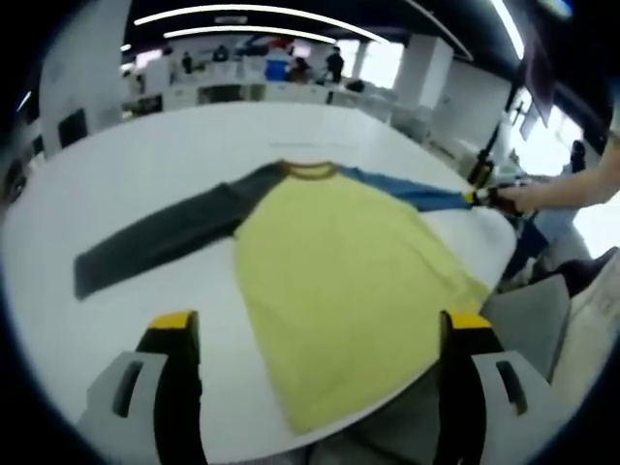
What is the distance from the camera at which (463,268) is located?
0.311 metres

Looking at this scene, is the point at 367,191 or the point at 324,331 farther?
the point at 367,191

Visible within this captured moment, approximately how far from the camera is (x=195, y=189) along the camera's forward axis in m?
0.328

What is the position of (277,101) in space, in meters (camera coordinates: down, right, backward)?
(-1.447, -0.468, -2.047)

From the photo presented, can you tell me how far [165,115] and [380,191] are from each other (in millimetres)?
957

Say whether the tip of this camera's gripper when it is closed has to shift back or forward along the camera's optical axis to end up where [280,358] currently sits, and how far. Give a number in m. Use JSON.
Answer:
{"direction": "forward", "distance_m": 0.047}

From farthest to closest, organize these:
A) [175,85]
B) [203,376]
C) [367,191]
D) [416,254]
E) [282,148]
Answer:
[175,85] → [282,148] → [367,191] → [416,254] → [203,376]

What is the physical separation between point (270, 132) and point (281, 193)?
1.114 feet

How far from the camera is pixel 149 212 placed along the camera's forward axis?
0.263 meters

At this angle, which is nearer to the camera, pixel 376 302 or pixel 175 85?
pixel 376 302

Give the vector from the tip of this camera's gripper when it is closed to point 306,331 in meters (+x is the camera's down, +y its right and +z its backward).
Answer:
(0.062, -0.009, -0.074)

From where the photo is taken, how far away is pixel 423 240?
34.6cm

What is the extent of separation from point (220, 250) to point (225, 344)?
4.93 inches

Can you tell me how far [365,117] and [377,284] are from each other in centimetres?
107.2

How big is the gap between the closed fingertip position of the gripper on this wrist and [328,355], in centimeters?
10.2

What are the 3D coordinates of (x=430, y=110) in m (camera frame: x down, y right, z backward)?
(-2.062, 2.019, -2.869)

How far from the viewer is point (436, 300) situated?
0.253m

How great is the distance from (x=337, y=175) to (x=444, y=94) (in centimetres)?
534.8

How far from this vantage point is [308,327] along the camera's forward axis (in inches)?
7.95

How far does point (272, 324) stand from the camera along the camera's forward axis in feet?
0.647

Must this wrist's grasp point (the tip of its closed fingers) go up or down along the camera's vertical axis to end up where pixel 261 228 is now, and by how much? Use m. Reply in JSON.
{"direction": "up", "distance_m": 0.048}

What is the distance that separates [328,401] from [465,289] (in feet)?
0.921

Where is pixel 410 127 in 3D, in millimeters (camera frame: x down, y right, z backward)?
(-1657, 1551, -2933)

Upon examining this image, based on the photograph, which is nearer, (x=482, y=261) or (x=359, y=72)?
(x=482, y=261)

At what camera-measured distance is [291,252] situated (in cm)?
27.1

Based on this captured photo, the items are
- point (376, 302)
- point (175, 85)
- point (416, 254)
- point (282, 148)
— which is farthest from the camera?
point (175, 85)

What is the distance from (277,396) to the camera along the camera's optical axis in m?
0.141
